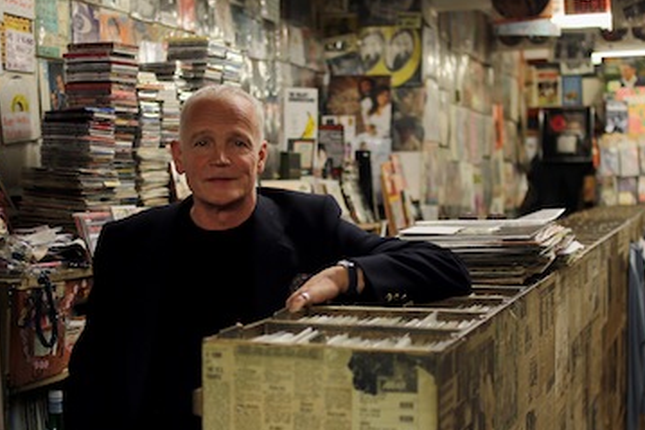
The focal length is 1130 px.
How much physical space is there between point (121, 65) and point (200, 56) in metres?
0.71

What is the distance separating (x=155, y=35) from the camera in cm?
503

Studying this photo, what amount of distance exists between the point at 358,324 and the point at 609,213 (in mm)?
5265

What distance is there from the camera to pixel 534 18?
7.36 metres

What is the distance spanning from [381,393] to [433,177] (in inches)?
235

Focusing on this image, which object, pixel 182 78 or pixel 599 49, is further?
pixel 599 49

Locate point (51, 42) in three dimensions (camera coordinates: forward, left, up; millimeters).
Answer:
(4278, 1024, 650)

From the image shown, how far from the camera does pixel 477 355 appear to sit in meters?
1.76

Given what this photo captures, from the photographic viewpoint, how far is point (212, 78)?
480cm

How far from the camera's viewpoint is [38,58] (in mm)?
4215

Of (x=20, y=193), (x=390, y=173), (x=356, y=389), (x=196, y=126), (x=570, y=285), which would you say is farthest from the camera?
(x=390, y=173)

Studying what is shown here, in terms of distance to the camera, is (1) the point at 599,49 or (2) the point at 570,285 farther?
(1) the point at 599,49

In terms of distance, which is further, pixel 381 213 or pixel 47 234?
pixel 381 213

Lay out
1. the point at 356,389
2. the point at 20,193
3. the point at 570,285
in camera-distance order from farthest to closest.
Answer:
the point at 20,193 > the point at 570,285 > the point at 356,389

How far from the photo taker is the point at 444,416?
1537 mm

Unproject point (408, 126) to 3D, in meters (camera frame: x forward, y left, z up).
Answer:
(7.03, -0.53, 0.54)

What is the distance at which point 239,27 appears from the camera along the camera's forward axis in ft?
19.5

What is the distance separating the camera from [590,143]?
10.2 meters

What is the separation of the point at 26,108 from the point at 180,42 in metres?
0.86

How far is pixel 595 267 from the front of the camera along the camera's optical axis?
12.2 feet

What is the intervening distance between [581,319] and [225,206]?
1.29 meters

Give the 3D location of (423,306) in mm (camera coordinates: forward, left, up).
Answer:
(2218, -197, -179)

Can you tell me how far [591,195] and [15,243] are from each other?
25.0 ft
